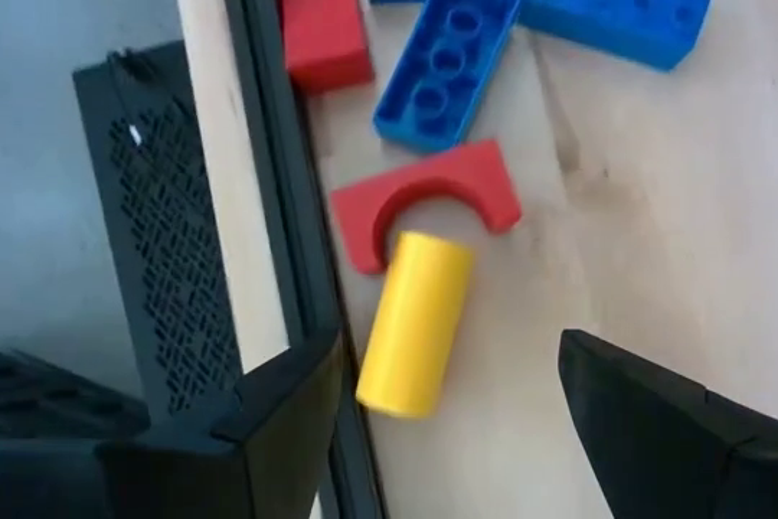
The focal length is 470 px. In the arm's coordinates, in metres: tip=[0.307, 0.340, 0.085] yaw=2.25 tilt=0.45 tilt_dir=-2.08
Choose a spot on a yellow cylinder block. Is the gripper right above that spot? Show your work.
Yellow cylinder block: pixel (414, 323)
Spot straight below the gripper: (468, 324)
Gap right in the image ≈ -0.017 m
Gap up in the image ≈ 0.002 m
Image right, in the arm's axes = (cos(yaw), sin(yaw)) = (cos(2.25), sin(2.25)) = (-0.628, 0.778)
Image up, in the arm's axes = (-sin(yaw), cos(yaw)) = (-0.778, -0.628)
Move = gap right * image right + gap up * image up = -0.017 * (-0.628, 0.778) + 0.002 * (-0.778, -0.628) = (0.009, -0.014) m
Target = tip + move = (0.307, 0.340) + (0.009, -0.014) = (0.316, 0.326) m
Distance to move = sqrt(0.009^2 + (-0.014)^2) = 0.017 m
Lined up (within 0.02 m)? 0.017 < 0.02, so yes
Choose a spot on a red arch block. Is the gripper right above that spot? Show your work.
Red arch block: pixel (422, 191)
Spot straight below the gripper: (468, 324)
Gap right in the image ≈ -0.014 m
Gap up in the image ≈ 0.049 m
Image right, in the arm's axes = (cos(yaw), sin(yaw)) = (cos(2.25), sin(2.25)) = (-0.628, 0.778)
Image up, in the arm's axes = (-sin(yaw), cos(yaw)) = (-0.778, -0.628)
Move = gap right * image right + gap up * image up = -0.014 * (-0.628, 0.778) + 0.049 * (-0.778, -0.628) = (-0.029, -0.042) m
Target = tip + move = (0.307, 0.340) + (-0.029, -0.042) = (0.278, 0.298) m
Distance to move = sqrt((-0.029)^2 + (-0.042)^2) = 0.051 m
Lined up (within 0.02 m)? 0.051 >= 0.02, so no
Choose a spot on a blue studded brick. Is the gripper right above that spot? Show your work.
Blue studded brick: pixel (447, 72)
Spot straight below the gripper: (468, 324)
Gap right in the image ≈ -0.005 m
Gap up in the image ≈ 0.093 m
Image right, in the arm's axes = (cos(yaw), sin(yaw)) = (cos(2.25), sin(2.25)) = (-0.628, 0.778)
Image up, in the arm's axes = (-sin(yaw), cos(yaw)) = (-0.778, -0.628)
Move = gap right * image right + gap up * image up = -0.005 * (-0.628, 0.778) + 0.093 * (-0.778, -0.628) = (-0.069, -0.062) m
Target = tip + move = (0.307, 0.340) + (-0.069, -0.062) = (0.238, 0.278) m
Distance to move = sqrt((-0.069)^2 + (-0.062)^2) = 0.093 m
Lined up (within 0.02 m)? 0.093 >= 0.02, so no
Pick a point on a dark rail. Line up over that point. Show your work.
Dark rail: pixel (288, 216)
Spot straight below the gripper: (468, 324)
Gap right in the image ≈ -0.066 m
Gap up in the image ≈ 0.041 m
Image right, in the arm's axes = (cos(yaw), sin(yaw)) = (cos(2.25), sin(2.25)) = (-0.628, 0.778)
Image up, in the arm's axes = (-sin(yaw), cos(yaw)) = (-0.778, -0.628)
Move = gap right * image right + gap up * image up = -0.066 * (-0.628, 0.778) + 0.041 * (-0.778, -0.628) = (0.010, -0.077) m
Target = tip + move = (0.307, 0.340) + (0.010, -0.077) = (0.317, 0.263) m
Distance to move = sqrt(0.010^2 + (-0.077)^2) = 0.078 m
Already lined up (within 0.02 m)? 0.078 >= 0.02, so no
